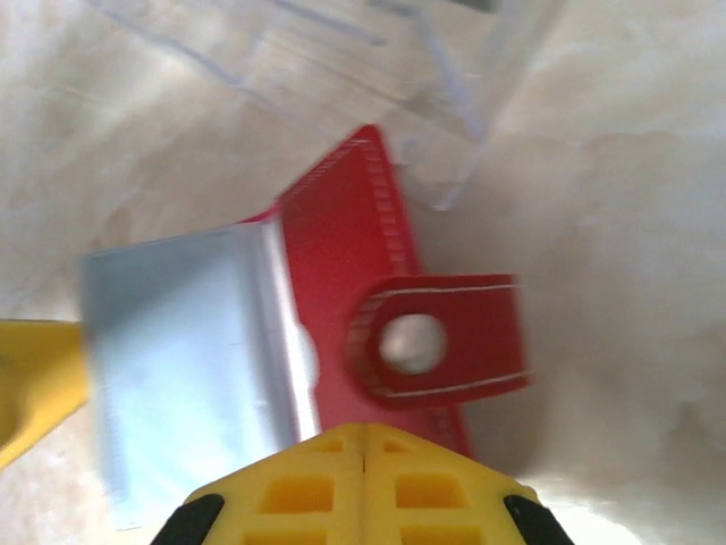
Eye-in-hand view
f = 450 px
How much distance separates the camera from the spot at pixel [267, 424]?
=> About 15.0 cm
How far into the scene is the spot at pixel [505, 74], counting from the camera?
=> About 11.9 cm
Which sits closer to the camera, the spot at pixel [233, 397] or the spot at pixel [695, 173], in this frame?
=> The spot at pixel [695, 173]
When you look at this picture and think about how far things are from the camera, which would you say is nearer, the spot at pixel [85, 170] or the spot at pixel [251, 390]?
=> The spot at pixel [251, 390]
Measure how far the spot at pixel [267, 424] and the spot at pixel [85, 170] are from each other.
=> About 17.6 cm
